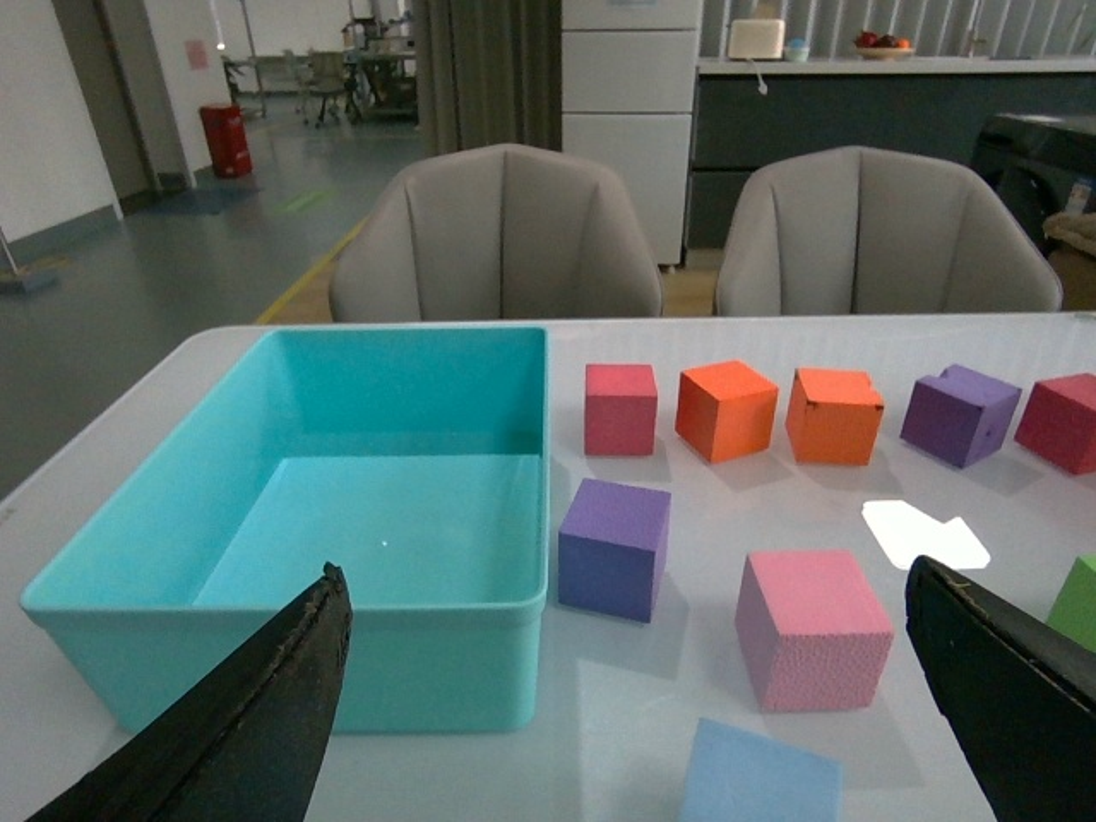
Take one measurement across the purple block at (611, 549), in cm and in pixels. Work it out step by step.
Physical span ≈ 8.0 cm
Edge pixels: (599, 611), (624, 485)
Span in the image = √((624 − 599)² + (611 − 485)²) = 128 px
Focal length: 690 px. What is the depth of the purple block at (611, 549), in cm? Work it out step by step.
Distance from the camera = focal length × physical span ÷ span in the image = 690 × 8.0 ÷ 128 = 43.1 cm
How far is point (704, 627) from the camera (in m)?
0.422
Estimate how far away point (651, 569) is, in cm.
39.6
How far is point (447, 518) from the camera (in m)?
0.511
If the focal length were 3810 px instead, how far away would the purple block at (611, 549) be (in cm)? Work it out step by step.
Distance from the camera = focal length × physical span ÷ span in the image = 3810 × 8.0 ÷ 128 = 238.1 cm
